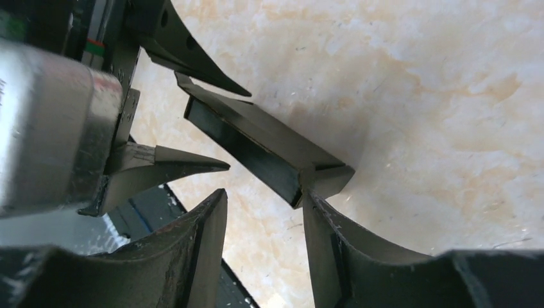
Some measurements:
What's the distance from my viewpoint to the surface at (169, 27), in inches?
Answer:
5.2
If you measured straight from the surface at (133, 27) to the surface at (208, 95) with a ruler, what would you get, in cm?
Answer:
11.3
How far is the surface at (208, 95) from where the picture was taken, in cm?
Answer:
22.9
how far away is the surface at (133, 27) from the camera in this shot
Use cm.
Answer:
11.7
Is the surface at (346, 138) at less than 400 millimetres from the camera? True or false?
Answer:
true
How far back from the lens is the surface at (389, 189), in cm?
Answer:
22.4
